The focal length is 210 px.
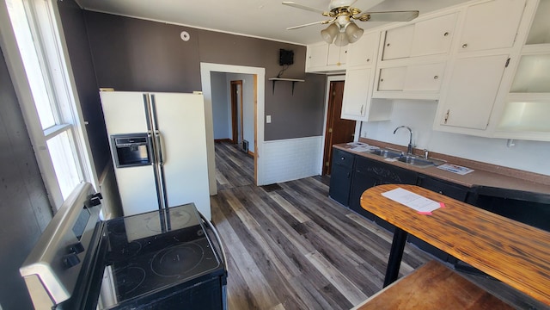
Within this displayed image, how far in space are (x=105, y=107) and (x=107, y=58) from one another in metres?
0.96

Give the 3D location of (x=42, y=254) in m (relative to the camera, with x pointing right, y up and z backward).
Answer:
(-0.67, -0.29, -0.62)

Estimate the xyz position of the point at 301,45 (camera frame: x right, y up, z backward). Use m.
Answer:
(0.47, 1.94, -3.78)

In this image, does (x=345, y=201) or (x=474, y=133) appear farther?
(x=345, y=201)

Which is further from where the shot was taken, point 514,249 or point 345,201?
point 345,201

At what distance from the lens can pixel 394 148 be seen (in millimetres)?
3180

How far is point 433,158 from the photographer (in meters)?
2.75

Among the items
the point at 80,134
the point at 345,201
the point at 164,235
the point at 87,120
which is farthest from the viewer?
the point at 345,201

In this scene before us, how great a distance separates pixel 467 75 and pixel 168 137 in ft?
10.2

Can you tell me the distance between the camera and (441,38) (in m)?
2.17

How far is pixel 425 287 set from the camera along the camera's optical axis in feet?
3.83

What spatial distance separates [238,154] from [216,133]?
1646mm

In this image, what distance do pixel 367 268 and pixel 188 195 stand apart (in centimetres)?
216

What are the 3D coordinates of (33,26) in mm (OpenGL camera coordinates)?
(-1529, 812, -1346)

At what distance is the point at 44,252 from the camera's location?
0.62 m

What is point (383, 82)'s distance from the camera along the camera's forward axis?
275 cm

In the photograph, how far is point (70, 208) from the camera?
870mm

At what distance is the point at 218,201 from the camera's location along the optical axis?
11.4ft

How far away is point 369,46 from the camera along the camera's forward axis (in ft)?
9.22

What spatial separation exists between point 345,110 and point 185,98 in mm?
2286

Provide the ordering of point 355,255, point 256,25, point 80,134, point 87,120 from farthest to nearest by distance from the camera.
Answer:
point 256,25 > point 355,255 > point 87,120 > point 80,134

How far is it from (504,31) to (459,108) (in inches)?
26.5
